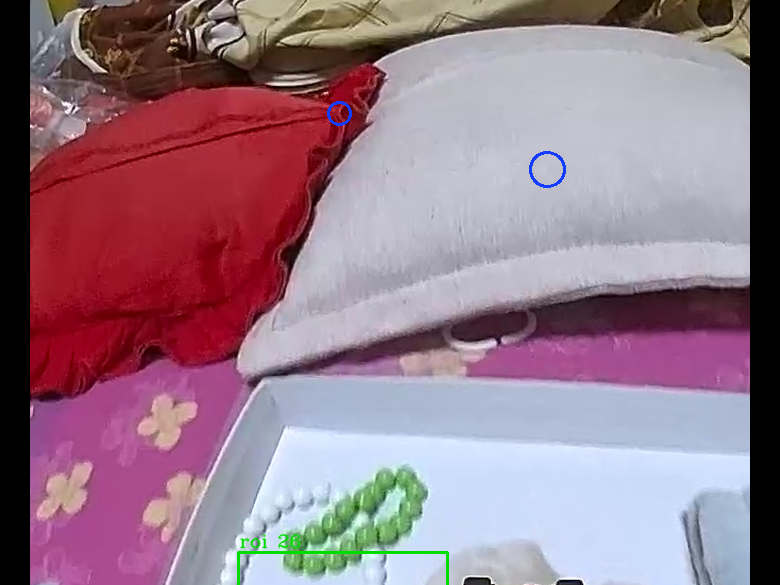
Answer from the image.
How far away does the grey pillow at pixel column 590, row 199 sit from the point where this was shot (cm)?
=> 32.9 centimetres.
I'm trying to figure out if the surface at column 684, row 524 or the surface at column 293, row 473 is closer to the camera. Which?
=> The surface at column 684, row 524.
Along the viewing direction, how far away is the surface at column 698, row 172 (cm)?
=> 32.2 centimetres.
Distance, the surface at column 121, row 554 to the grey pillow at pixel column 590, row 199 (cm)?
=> 29.9 centimetres.
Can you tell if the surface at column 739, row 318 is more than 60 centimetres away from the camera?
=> No.
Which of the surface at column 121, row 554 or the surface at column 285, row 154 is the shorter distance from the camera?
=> The surface at column 121, row 554.
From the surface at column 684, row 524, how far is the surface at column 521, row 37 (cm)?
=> 35.9 centimetres.
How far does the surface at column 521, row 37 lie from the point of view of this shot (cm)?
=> 45.6 centimetres.
